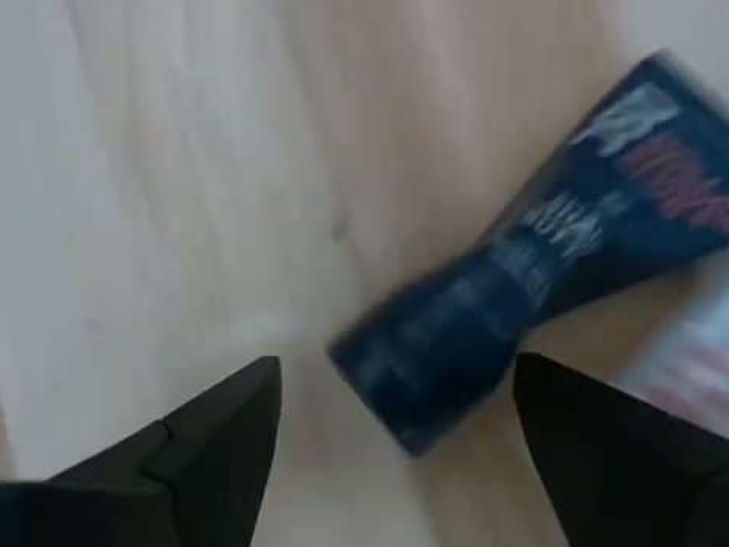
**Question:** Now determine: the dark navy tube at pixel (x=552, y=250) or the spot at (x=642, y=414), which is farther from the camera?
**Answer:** the dark navy tube at pixel (x=552, y=250)

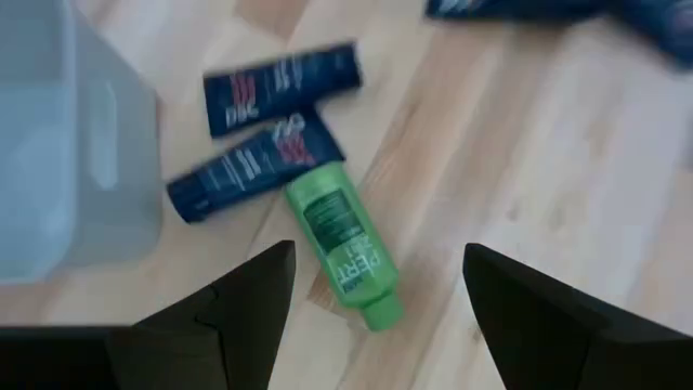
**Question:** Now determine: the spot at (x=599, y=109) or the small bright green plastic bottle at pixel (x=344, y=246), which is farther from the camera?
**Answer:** the spot at (x=599, y=109)

